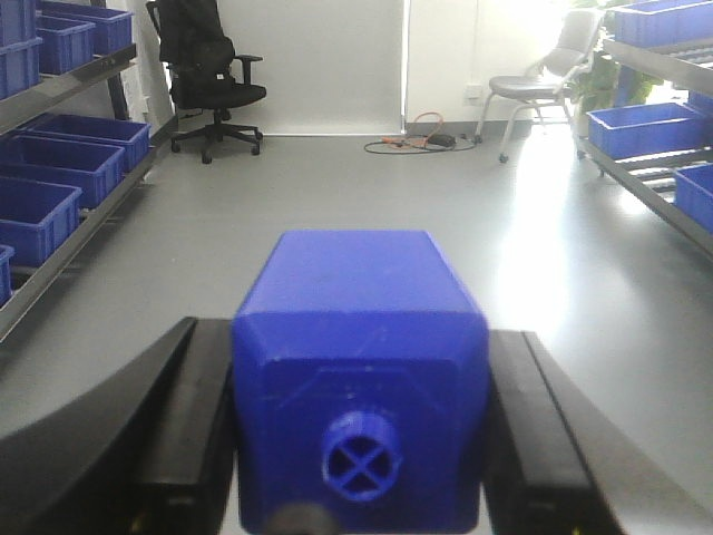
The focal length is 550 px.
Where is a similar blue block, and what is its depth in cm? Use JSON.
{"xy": [362, 284], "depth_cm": 9.9}
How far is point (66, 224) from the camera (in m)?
1.935
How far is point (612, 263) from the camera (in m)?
2.192
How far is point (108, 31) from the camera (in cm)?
239.7
